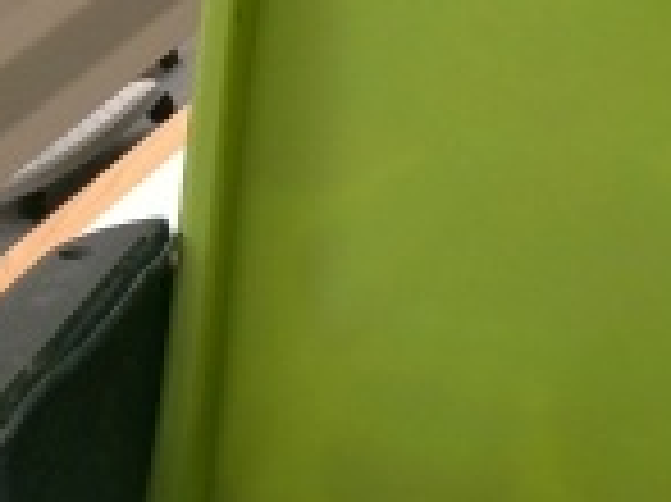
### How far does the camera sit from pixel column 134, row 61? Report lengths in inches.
59.4 in

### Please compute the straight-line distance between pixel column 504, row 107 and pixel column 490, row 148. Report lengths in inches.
0.2 in

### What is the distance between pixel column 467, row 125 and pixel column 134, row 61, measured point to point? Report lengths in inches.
57.9 in

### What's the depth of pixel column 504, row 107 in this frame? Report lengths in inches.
3.8 in

